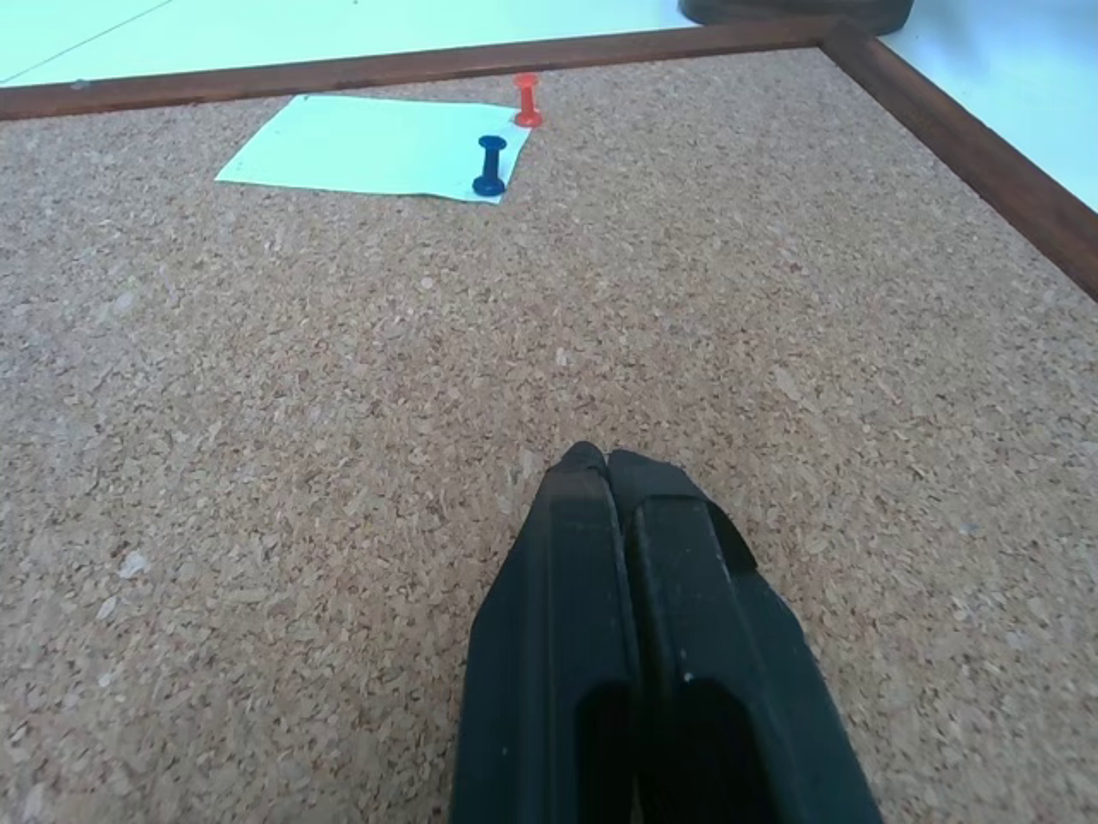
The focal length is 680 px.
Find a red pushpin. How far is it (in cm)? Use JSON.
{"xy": [527, 100], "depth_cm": 18.8}
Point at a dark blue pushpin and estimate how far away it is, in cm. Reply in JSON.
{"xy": [493, 163], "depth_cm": 16.4}
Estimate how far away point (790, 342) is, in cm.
12.8
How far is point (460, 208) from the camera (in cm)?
16.2
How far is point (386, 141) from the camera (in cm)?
18.4
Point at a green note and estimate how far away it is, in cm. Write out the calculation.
Position in the image: (369, 146)
Opposite edges: (253, 139), (517, 155)
Span in pixels = sqrt((517 - 253)**2 + (155 - 139)**2) = 264 px
Real span ~ 7.5 cm
Distance from the camera = focal length * real span / span in pixels = 680 * 7.5 / 264 = 19.3 cm
